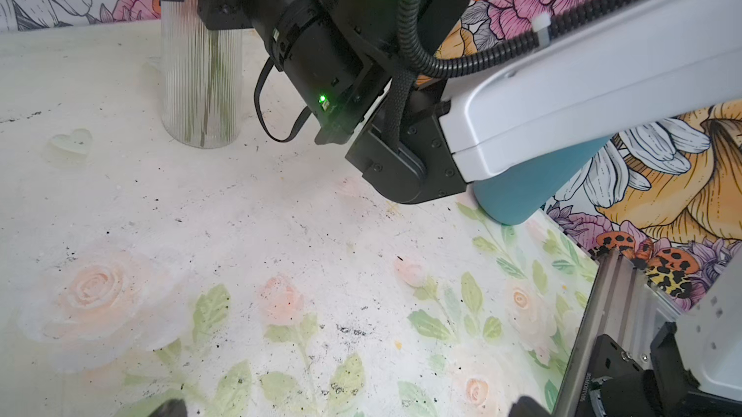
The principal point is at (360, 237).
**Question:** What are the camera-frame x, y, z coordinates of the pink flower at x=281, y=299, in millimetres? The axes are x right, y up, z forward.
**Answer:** [-68, -64, 327]

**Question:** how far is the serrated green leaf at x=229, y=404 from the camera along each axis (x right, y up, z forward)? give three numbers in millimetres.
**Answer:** [-96, -130, 265]

